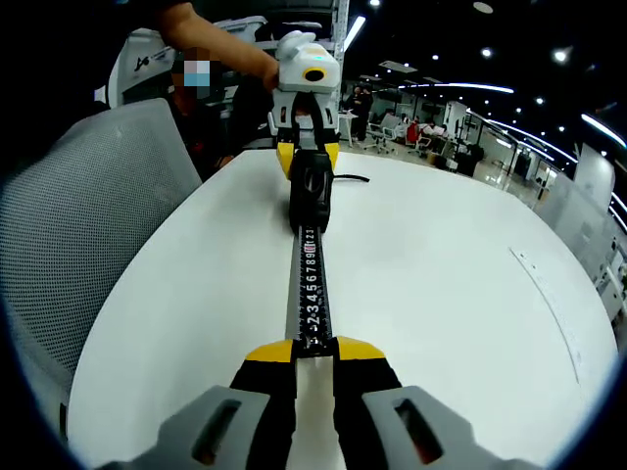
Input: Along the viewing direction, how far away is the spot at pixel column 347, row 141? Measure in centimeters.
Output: Approximately 383.0 cm.
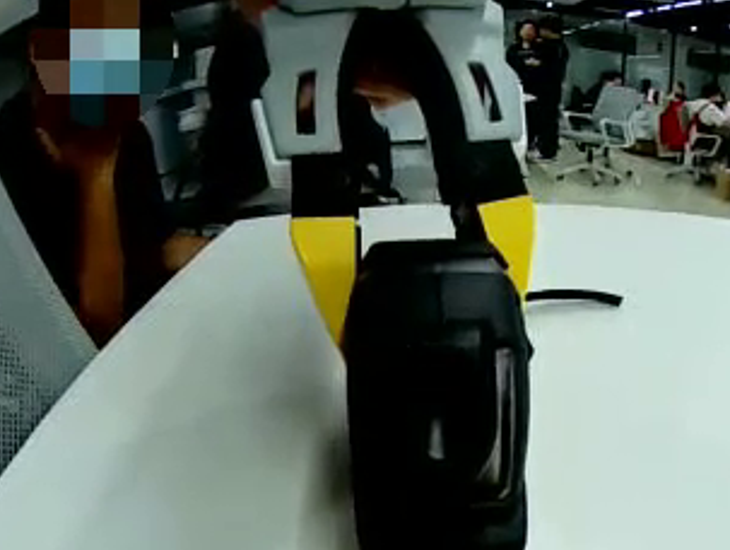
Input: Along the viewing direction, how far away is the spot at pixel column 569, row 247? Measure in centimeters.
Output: Approximately 38.8 cm.
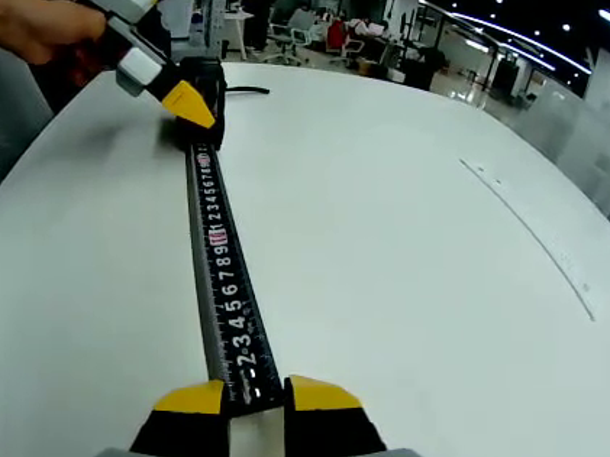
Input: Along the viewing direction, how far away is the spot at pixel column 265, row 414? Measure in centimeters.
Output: Approximately 11.5 cm.
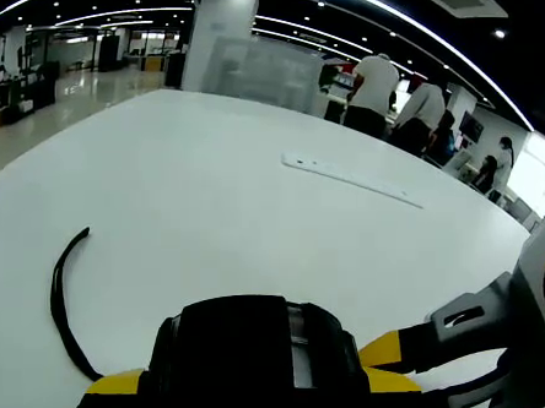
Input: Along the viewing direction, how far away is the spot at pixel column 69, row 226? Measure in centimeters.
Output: Approximately 19.1 cm.
